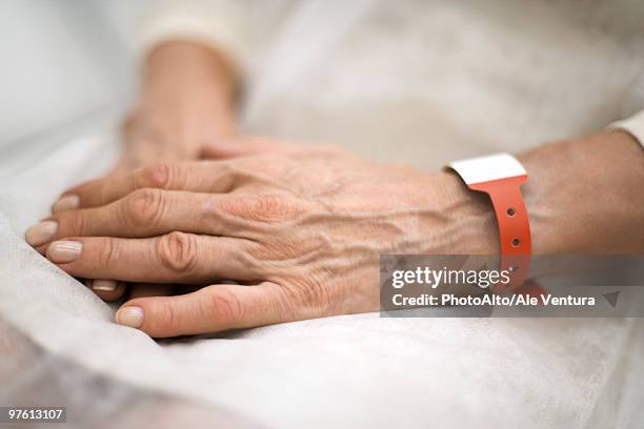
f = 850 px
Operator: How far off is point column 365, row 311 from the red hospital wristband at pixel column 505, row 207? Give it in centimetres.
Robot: 6.7
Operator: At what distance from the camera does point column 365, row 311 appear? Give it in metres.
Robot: 0.330
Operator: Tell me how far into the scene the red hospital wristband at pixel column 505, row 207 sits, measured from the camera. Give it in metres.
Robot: 0.330
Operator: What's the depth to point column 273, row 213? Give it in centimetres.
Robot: 33.0
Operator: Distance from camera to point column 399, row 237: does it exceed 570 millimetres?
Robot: no
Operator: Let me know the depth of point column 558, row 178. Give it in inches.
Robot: 13.4
